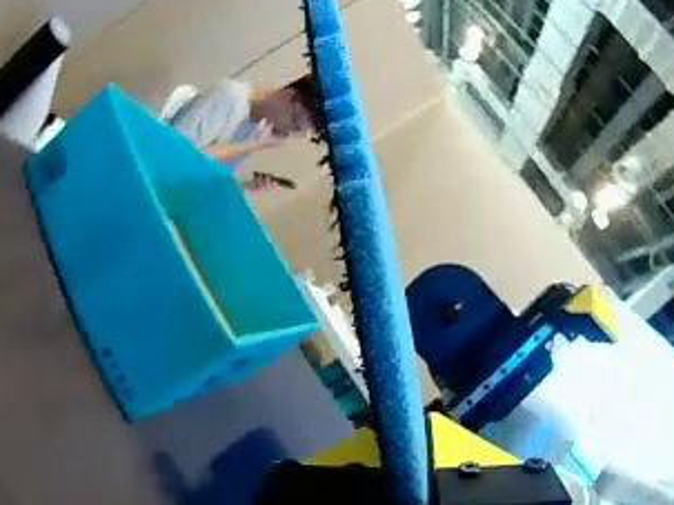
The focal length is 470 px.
Pixel (112,354) and pixel (635,354): which is further from the camera?
(1) pixel (635,354)
(2) pixel (112,354)
-> 1
Camera distance of pixel (541,152)?
(1) 6.23 metres
(2) 2.08 metres
(3) 3.60 metres
(4) 10.79 metres
-> 1
Estimate the distance between the camera and pixel (179,274).
(1) 0.21 metres
(2) 0.39 metres
(3) 0.71 metres
(4) 0.12 metres
-> 2
How far do you reckon pixel (105,25) is from pixel (403,176)?
(1) 0.91 metres
(2) 0.46 metres
(3) 1.82 metres
(4) 3.62 metres
-> 3
Report the point-to-point distance between pixel (245,61) and pixel (541,152).
(1) 2.54 metres
(2) 1.23 metres
(3) 10.80 metres
(4) 5.24 metres
-> 4
